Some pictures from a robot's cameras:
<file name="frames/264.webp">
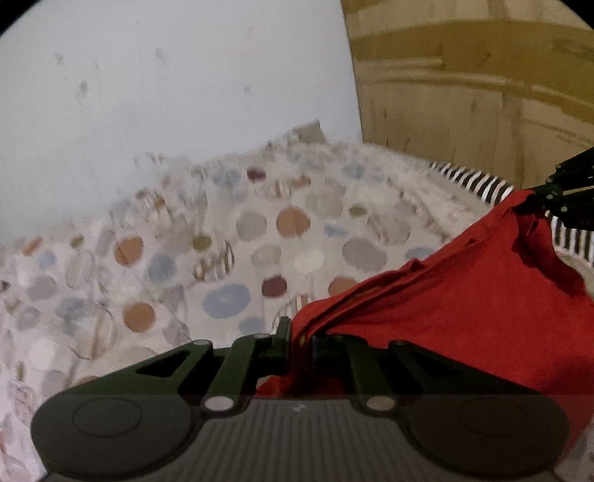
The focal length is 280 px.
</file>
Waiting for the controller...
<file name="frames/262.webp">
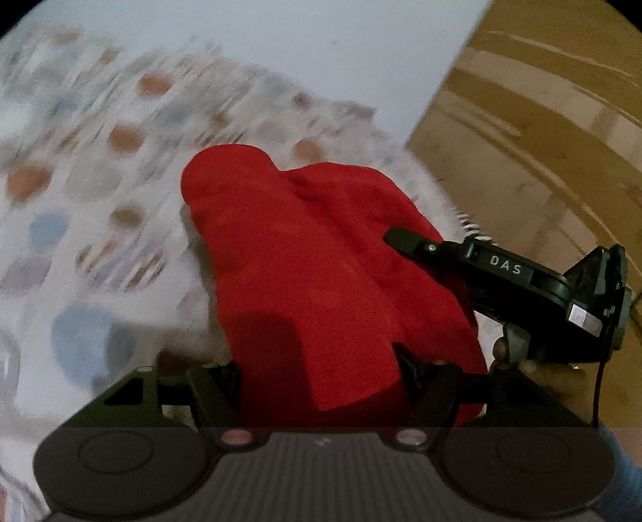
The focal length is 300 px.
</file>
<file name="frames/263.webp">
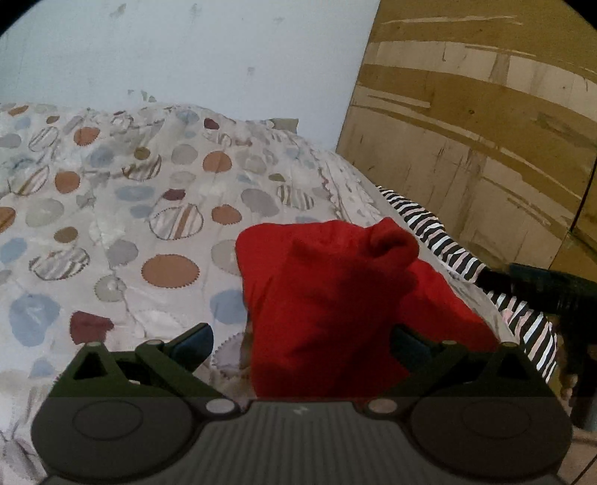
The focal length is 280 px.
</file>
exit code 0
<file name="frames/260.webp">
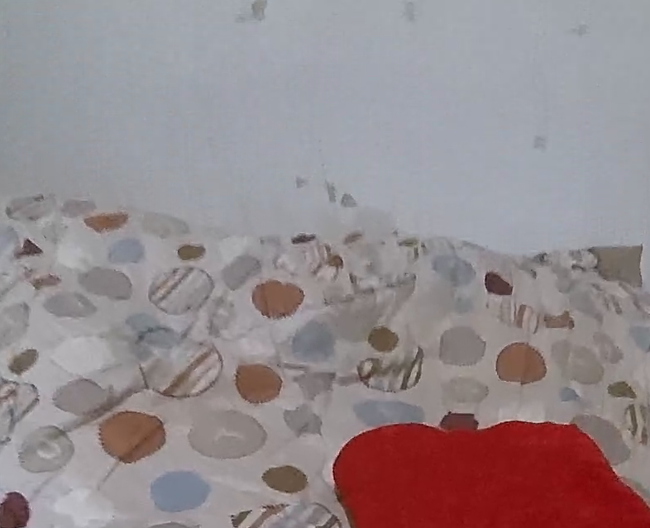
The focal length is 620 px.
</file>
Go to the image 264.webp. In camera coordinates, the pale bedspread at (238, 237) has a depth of 46.2 cm.
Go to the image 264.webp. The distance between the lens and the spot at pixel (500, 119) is 66.9 cm.
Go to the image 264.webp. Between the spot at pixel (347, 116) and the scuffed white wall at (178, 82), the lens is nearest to the scuffed white wall at (178, 82).
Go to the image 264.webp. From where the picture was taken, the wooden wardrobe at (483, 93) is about 67.6 cm away.
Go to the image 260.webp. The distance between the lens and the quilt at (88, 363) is 57.6 cm.
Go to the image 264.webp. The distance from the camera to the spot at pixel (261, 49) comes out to 104.6 cm.
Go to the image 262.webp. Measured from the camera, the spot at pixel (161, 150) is 32.6 cm away.
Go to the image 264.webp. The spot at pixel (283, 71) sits 114.2 cm from the camera.
